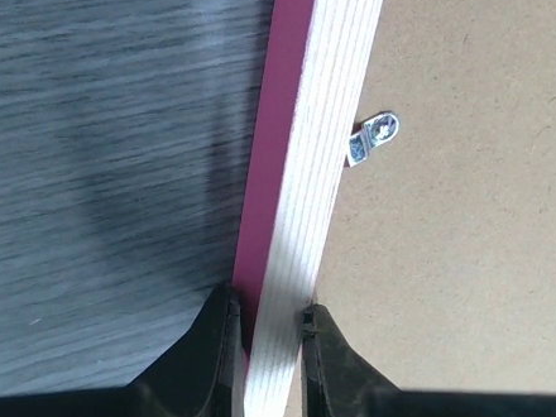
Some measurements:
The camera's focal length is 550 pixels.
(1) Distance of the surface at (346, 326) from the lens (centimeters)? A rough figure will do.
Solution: The camera is 17 centimeters from the surface at (346, 326).
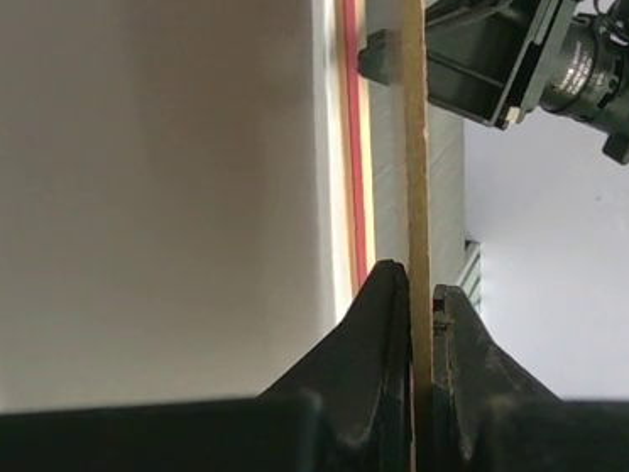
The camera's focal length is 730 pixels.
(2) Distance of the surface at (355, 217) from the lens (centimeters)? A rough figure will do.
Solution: The camera is 45 centimeters from the surface at (355, 217).
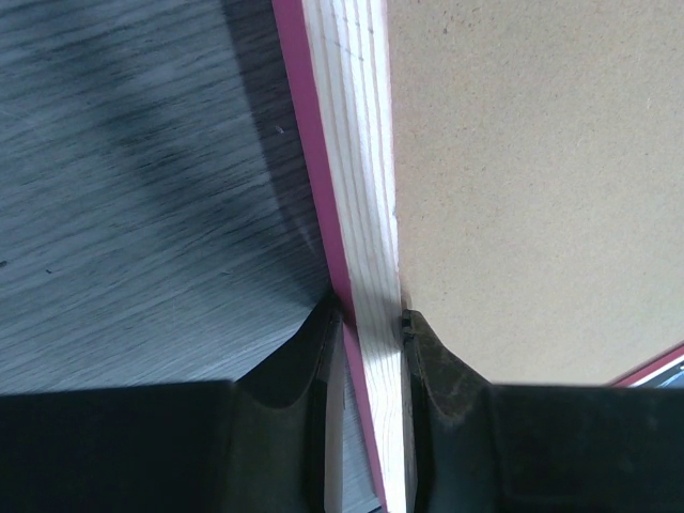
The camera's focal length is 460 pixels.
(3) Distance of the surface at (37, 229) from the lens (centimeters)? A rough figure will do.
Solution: The camera is 10 centimeters from the surface at (37, 229).
